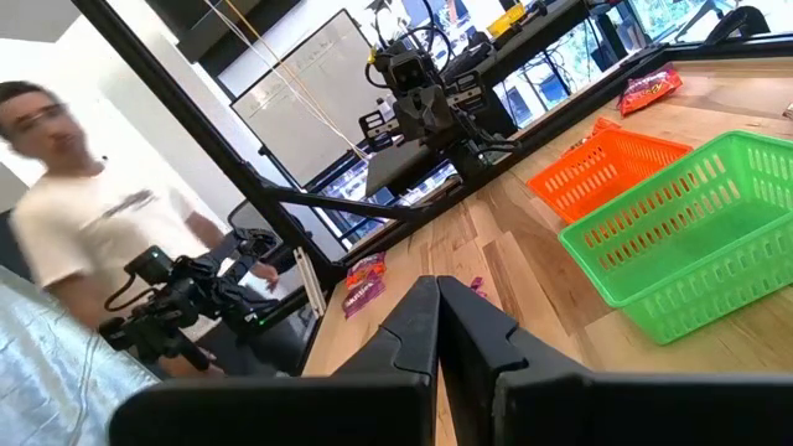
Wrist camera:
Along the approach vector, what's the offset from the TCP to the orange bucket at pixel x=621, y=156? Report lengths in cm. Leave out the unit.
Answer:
35.4
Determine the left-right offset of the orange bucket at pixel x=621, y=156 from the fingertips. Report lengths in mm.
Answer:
right 230
